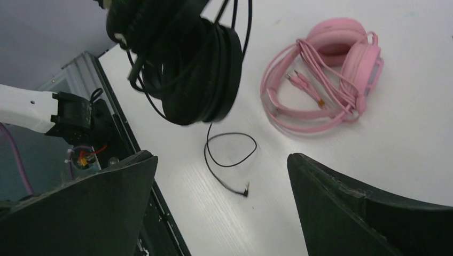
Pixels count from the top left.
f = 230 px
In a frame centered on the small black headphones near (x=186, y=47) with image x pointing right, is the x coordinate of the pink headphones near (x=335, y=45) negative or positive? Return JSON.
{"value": "positive"}
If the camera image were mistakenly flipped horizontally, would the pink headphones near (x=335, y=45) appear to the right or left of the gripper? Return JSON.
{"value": "left"}
